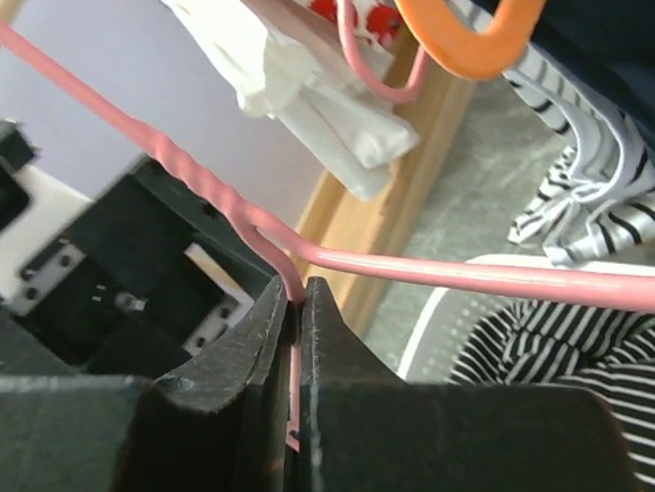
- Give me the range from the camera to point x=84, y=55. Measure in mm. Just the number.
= 709
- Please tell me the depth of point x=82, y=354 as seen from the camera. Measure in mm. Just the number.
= 245
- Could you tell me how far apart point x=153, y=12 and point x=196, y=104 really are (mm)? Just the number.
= 144
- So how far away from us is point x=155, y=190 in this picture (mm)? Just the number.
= 245
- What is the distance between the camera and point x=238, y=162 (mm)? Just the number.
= 846
